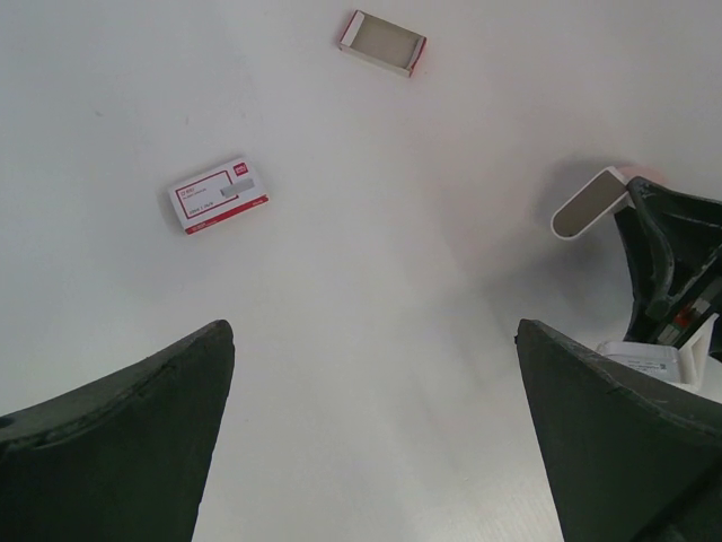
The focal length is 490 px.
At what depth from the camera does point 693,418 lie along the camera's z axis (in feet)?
0.233

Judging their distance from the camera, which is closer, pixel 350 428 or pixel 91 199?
pixel 350 428

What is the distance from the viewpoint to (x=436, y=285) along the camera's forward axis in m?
0.386

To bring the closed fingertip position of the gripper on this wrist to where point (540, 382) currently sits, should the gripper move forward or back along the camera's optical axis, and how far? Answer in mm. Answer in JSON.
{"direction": "back", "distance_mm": 23}

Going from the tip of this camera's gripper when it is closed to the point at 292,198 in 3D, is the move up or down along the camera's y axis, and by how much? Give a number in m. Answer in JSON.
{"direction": "up", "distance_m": 0.077}

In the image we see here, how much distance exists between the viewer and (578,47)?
0.438 metres

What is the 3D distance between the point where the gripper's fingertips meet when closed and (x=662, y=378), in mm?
192

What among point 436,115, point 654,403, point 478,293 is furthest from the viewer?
point 436,115

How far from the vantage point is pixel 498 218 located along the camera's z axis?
40.0 cm

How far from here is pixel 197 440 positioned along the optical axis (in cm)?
12.1

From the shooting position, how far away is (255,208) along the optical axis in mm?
396

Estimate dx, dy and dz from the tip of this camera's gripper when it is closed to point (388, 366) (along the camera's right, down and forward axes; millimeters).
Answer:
(17, 54, 222)

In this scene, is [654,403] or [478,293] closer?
[654,403]

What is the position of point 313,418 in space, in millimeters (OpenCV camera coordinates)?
(-35, 109, 362)

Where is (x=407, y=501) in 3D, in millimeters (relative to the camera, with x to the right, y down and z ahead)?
(34, 168, 351)

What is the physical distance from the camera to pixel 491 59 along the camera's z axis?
1.419 ft

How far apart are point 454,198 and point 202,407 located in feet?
1.040

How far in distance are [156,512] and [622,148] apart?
0.447m

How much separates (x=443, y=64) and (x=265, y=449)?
35.2cm

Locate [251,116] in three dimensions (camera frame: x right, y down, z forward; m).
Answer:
(-0.092, -0.129, 0.413)

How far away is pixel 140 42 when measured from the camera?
425 millimetres

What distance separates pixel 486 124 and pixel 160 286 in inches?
11.79

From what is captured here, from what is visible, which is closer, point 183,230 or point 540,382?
point 540,382

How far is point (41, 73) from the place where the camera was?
416 mm

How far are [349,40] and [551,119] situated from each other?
0.189 meters

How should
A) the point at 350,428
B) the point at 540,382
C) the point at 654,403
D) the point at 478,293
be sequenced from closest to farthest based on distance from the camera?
the point at 654,403, the point at 540,382, the point at 350,428, the point at 478,293
